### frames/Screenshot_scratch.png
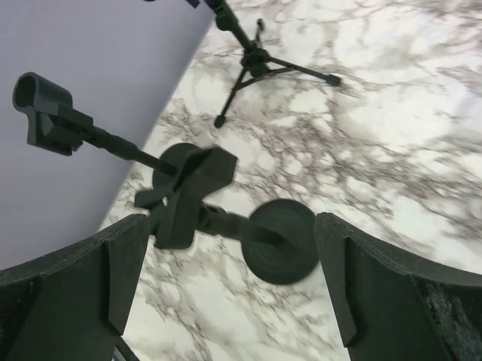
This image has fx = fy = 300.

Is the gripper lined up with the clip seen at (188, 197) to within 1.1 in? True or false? false
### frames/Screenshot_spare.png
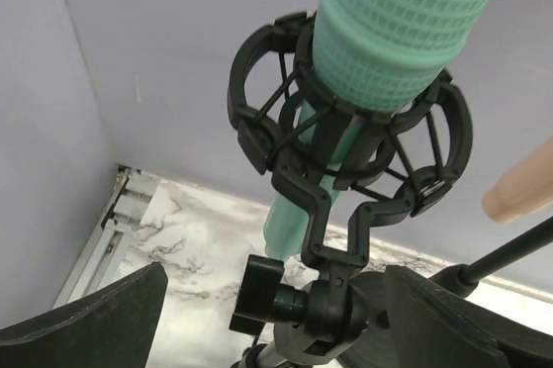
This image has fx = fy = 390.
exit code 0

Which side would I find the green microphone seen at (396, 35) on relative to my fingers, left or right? Looks like right.
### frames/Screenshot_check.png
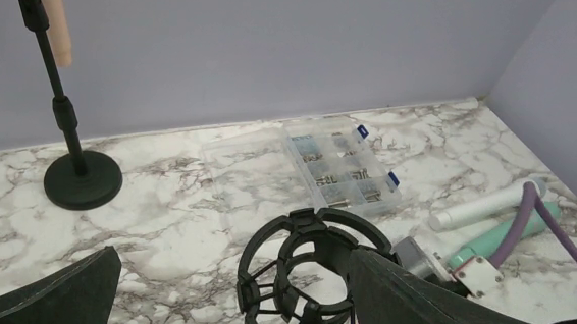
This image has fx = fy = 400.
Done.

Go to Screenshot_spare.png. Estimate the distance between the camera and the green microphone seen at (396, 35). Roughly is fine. Approximately 4 in.
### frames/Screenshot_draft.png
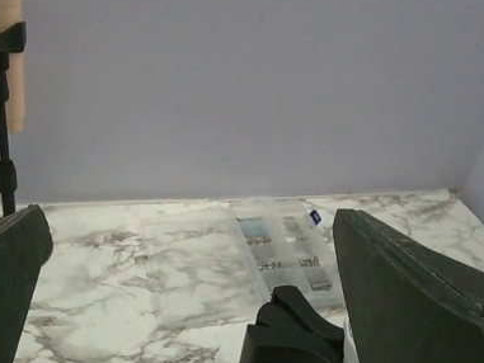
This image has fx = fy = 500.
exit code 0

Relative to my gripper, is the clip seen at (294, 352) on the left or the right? Right!
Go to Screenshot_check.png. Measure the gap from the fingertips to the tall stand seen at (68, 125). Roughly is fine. That's about 17 in.
